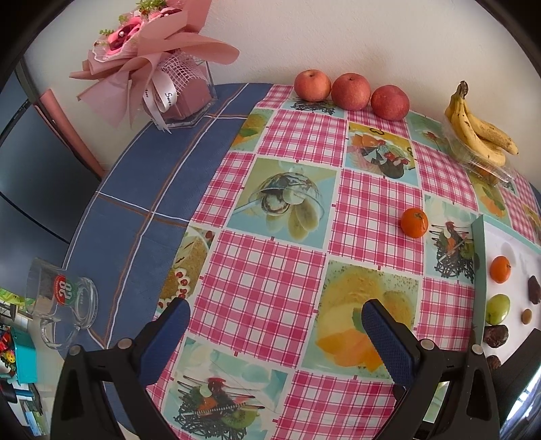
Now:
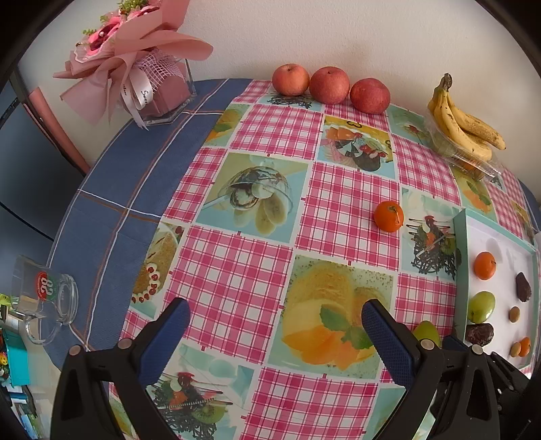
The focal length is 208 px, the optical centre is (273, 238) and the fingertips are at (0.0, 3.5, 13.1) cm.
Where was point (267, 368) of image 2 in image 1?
[301, 371]
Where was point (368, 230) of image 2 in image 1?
[395, 236]
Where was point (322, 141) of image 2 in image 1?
[348, 148]
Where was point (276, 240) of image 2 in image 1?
[310, 246]
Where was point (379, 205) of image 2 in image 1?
[405, 212]
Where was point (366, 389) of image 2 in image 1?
[392, 389]
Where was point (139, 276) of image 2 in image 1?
[166, 281]
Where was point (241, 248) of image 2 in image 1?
[275, 253]
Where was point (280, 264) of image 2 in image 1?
[314, 269]
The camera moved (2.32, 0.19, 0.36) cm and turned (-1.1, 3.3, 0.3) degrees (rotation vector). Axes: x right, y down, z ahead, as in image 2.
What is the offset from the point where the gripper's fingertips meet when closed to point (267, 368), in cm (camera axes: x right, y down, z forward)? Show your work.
Match in image 1: (301, 371)
Lens distortion: too large to triangulate
Depth ≈ 17.1 cm
Right of the camera ≈ -0.6 cm
Down from the camera ≈ 12.4 cm
Offset = (right, down, depth) - fingertips = (-0.6, 12.4, 17.1) - (0.0, 3.5, 13.1) = (-0.6, 8.9, 4.0) cm
Between the fingers? no
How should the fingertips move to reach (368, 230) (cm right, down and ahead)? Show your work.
Match in image 1: (395, 236)
Lens distortion: too large to triangulate
Depth ≈ 22.1 cm
Right of the camera ≈ 10.8 cm
Down from the camera ≈ -0.9 cm
Offset = (right, down, depth) - fingertips = (10.8, -0.9, 22.1) - (0.0, 3.5, 13.1) = (10.8, -4.4, 9.0) cm
Between the fingers? no
